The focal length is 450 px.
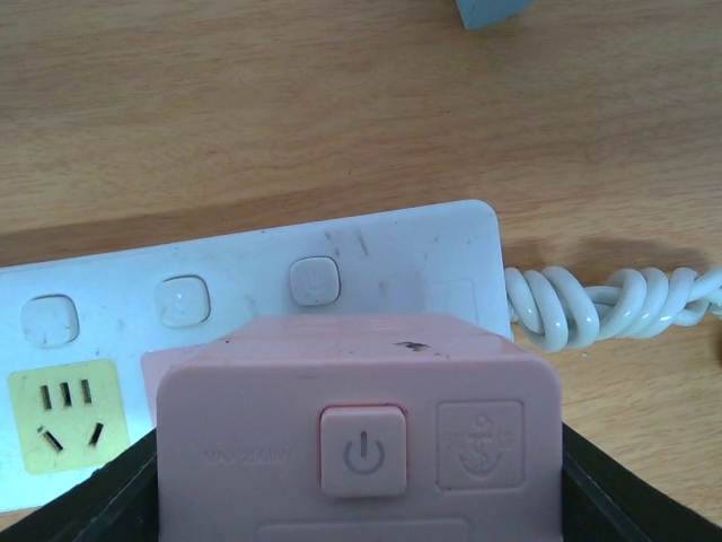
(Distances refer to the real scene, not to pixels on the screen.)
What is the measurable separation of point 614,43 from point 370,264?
0.13 metres

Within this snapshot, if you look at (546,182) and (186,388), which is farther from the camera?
(546,182)

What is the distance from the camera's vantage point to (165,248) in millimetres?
138

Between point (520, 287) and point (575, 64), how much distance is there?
0.09m

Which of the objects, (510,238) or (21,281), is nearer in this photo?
(21,281)

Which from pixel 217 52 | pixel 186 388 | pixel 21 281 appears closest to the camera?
pixel 186 388

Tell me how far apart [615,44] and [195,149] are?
16.5 cm

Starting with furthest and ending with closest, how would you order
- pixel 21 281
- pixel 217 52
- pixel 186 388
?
pixel 217 52, pixel 21 281, pixel 186 388

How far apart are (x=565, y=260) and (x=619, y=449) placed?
81mm

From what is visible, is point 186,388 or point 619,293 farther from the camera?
point 619,293

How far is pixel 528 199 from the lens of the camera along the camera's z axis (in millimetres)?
171

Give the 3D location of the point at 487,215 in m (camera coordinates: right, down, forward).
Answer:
(0.041, -0.017, 0.141)

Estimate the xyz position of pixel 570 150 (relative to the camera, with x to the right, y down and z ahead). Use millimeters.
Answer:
(82, -45, 171)

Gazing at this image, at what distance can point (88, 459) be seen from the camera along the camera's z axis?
140 mm

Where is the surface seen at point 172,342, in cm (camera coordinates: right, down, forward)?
(-5.8, 2.3, 13.9)

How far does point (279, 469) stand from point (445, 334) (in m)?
0.04

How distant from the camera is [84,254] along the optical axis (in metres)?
0.17

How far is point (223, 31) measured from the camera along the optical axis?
0.16 meters

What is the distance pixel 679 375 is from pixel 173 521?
19.3 centimetres

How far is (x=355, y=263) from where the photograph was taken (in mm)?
139

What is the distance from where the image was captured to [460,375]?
68 mm

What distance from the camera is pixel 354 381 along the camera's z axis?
0.07 m

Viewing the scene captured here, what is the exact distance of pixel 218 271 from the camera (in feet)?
0.45
